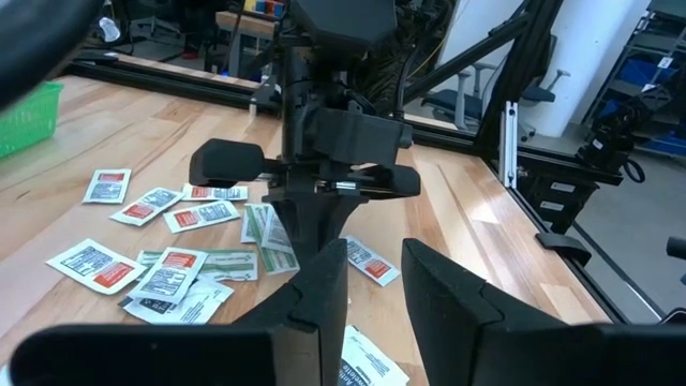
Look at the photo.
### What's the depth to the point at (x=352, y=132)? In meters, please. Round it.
0.21

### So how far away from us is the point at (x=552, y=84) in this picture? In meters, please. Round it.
3.55

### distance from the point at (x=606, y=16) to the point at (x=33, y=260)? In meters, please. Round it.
4.34

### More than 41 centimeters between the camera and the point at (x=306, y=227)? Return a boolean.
False

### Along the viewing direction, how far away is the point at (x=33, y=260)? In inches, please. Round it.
10

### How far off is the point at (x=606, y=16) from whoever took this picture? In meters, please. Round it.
3.21

